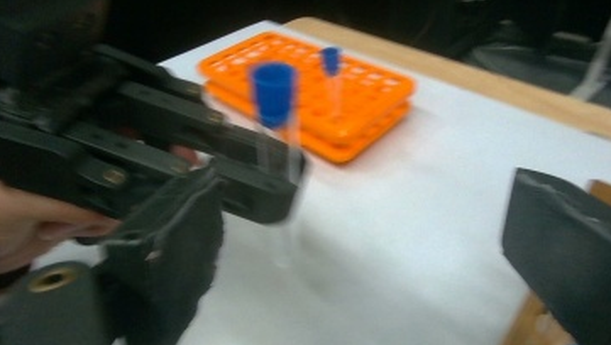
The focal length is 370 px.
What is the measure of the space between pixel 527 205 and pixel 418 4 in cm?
163.7

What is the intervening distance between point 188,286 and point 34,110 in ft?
0.362

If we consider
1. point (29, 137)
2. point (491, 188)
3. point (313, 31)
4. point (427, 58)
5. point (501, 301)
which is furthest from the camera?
point (313, 31)

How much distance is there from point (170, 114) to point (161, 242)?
4.64 inches

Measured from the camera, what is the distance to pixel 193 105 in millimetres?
178

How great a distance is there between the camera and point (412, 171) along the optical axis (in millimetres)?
347

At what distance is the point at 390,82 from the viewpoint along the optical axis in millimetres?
389

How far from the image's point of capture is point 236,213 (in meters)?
0.157

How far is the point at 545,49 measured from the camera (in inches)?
56.93

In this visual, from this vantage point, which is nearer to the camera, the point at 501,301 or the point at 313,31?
the point at 501,301

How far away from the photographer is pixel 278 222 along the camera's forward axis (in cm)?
15.5

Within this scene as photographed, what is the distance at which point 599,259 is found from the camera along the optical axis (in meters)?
0.060

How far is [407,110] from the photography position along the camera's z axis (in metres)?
0.394

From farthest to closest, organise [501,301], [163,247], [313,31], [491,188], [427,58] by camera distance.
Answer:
[313,31] → [427,58] → [491,188] → [501,301] → [163,247]

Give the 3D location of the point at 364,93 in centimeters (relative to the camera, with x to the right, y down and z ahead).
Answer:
(6.0, -8.0, 37.0)

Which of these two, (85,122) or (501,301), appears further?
(501,301)

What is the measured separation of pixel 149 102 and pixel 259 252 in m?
0.162

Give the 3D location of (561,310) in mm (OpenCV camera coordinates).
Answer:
(51, 27, 70)

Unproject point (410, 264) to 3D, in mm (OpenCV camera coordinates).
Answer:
(79, 70, 274)

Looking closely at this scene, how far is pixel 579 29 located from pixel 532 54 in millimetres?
314

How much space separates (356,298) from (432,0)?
1507 millimetres

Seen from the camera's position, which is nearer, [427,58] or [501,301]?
[501,301]

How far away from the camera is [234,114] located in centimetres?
45.1
